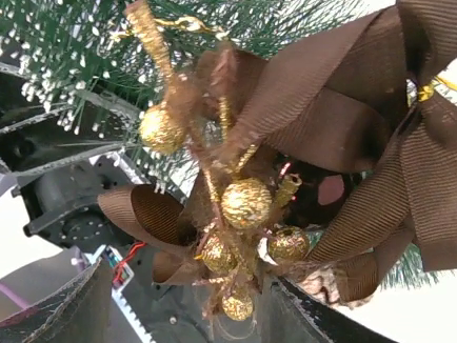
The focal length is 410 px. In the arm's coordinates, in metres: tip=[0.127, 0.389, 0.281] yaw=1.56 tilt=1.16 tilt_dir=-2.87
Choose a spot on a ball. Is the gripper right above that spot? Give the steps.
Ball: at (246, 199)
Going straight down, the gripper lands at: (344, 288)
Error right in the picture ≈ 0.035 m (measured in the arm's xy plane; from this camera angle, the point appears left of the landing spot)
Error up in the picture ≈ 0.017 m
Picture right, in the arm's axes = (cos(yaw), sin(yaw)) = (cos(1.56), sin(1.56)) = (0.011, 1.000)
Picture up, in the arm's axes = (-sin(yaw), cos(yaw)) = (-1.000, 0.011)
Move = error right * picture right + error up * picture up = 0.035 * (0.011, 1.000) + 0.017 * (-1.000, 0.011) = (-0.017, 0.035) m
Goal = tip + move = (0.127, 0.389) + (-0.017, 0.035) = (0.110, 0.424) m
Distance to move = sqrt((-0.017)^2 + 0.035^2) = 0.039 m
Lined up (within 0.02 m)? 0.039 >= 0.02, so no
